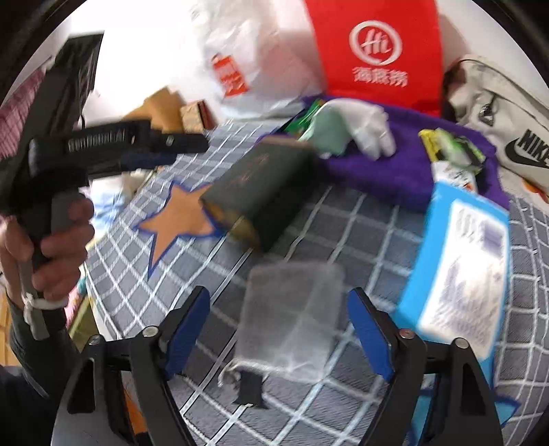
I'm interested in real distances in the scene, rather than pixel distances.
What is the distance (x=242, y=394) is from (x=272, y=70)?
18.42 inches

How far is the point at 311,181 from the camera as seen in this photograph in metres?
0.236

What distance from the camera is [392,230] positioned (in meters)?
0.197

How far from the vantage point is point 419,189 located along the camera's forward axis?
17.8 cm

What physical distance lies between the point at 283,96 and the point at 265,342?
0.411 metres

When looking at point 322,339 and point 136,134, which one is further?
point 322,339

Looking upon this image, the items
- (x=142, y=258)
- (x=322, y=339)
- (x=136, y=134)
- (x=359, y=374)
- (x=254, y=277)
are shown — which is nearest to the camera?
(x=136, y=134)

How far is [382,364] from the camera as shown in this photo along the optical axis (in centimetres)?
6.2

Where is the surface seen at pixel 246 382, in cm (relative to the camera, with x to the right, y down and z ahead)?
(-2.9, 12.9, 14.9)

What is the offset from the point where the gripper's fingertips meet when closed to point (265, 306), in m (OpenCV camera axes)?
(-0.014, 0.031, 0.059)

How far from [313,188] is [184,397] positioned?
0.899 ft

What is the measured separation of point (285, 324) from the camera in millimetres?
174

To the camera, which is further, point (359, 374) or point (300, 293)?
point (300, 293)

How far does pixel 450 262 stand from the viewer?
0.109 meters

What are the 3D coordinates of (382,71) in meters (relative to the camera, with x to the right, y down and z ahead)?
(0.175, -0.275, 0.249)

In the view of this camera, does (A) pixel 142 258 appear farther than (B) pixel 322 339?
Yes

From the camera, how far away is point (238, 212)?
179 millimetres

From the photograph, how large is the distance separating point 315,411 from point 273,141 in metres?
0.280

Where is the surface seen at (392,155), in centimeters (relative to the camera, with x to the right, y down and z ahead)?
(16.0, -11.0, 25.5)

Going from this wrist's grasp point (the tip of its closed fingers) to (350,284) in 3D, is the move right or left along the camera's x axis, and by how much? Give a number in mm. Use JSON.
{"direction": "right", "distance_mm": 63}

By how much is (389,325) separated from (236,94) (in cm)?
45.6

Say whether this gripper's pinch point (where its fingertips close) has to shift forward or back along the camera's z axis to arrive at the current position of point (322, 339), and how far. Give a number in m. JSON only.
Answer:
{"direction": "forward", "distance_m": 0.029}

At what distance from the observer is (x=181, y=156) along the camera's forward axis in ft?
1.372

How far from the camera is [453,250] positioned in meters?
0.112

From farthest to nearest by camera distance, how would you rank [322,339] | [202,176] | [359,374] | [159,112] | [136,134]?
1. [159,112]
2. [202,176]
3. [322,339]
4. [359,374]
5. [136,134]

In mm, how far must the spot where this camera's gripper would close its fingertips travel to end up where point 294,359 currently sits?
73

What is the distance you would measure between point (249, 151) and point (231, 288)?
158mm
